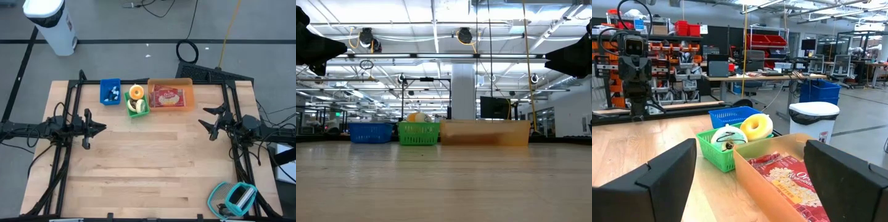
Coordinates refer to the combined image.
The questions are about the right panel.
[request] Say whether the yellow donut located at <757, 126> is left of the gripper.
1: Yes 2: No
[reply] 2: No
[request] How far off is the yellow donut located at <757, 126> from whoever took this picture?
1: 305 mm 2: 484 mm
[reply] 2: 484 mm
